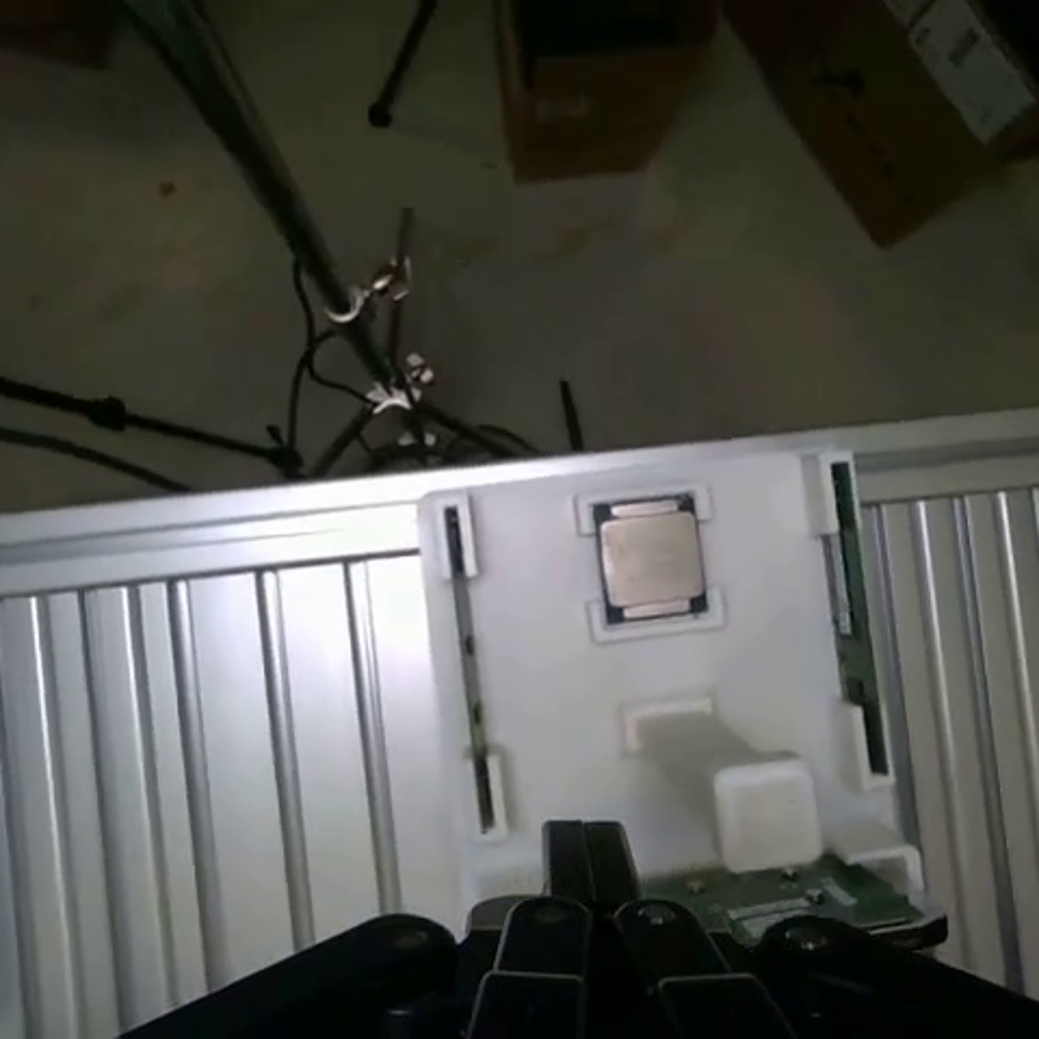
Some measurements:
[request] Could you estimate how far the processor chip at 650,542 is from the camera, in mm? Digits only.
[reply] 369
[request] What's the minimum gripper opening that fits around the processor chip at 650,542, in mm? Digits only.
[reply] 44
